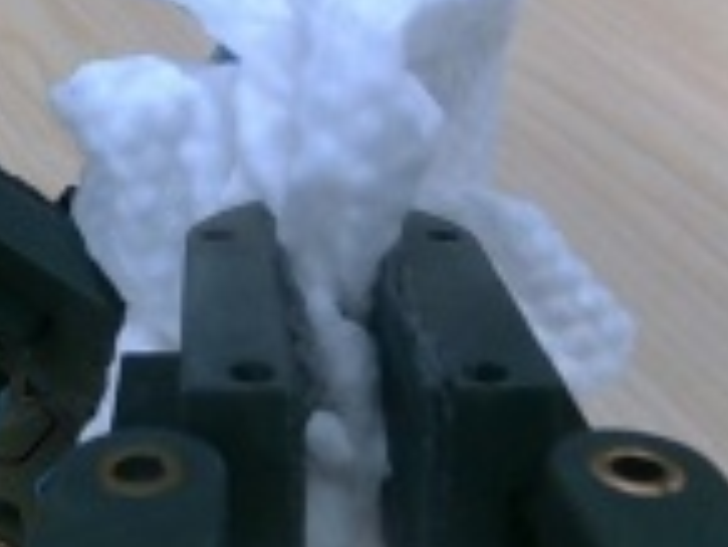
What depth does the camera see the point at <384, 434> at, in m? Estimated at 0.092 m.
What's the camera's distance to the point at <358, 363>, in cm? It's roughly 9.3 cm from the lens.
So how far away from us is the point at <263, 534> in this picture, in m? I'd estimate 0.076 m.
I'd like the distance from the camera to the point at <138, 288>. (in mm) About 112 mm.
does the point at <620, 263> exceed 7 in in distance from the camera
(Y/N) Y
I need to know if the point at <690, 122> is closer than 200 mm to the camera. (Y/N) N
